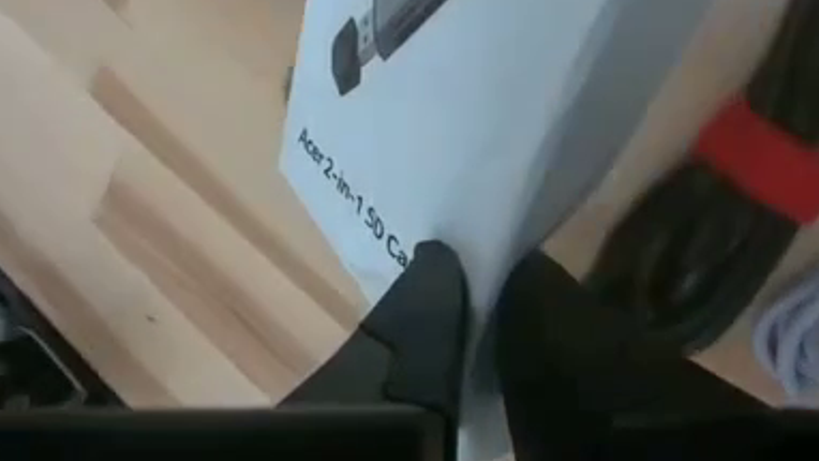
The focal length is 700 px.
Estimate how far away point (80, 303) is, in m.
0.284
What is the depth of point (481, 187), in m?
0.097
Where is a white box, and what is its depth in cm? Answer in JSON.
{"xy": [472, 136], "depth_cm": 9.9}
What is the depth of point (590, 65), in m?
0.081
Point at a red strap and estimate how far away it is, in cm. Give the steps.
Position in the image: (781, 172)
Edge pixels: (749, 193), (788, 134)
Apparent size = sqrt((788 - 749)^2 + (193 - 134)^2) = 71 px
True size ≈ 1.5 cm
Depth = focal length * true size / apparent size = 700 * 1.5 / 71 = 14.8 cm
